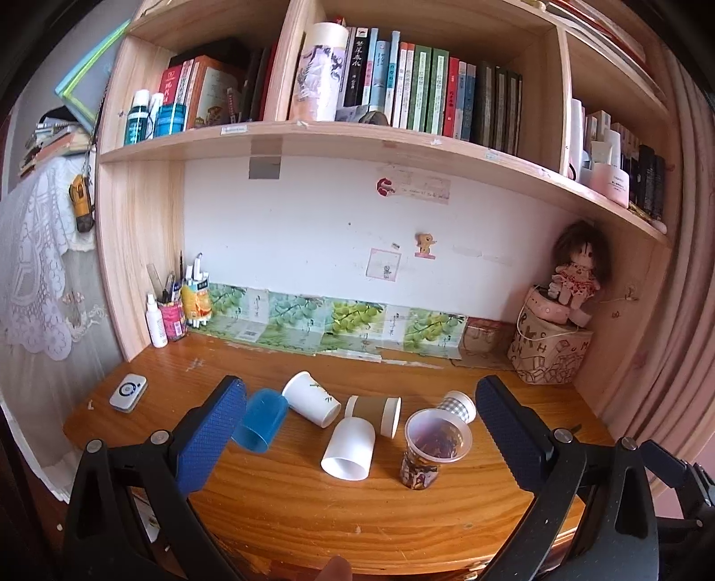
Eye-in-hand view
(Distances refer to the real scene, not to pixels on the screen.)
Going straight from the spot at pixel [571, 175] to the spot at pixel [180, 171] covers 0.83 metres.
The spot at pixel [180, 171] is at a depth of 0.55 metres.
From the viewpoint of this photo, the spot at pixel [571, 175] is 0.28 metres away.
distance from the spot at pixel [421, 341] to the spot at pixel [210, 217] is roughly 0.65 metres
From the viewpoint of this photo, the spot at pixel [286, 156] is 0.56 metres away.
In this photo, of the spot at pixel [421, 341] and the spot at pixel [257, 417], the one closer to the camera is the spot at pixel [257, 417].
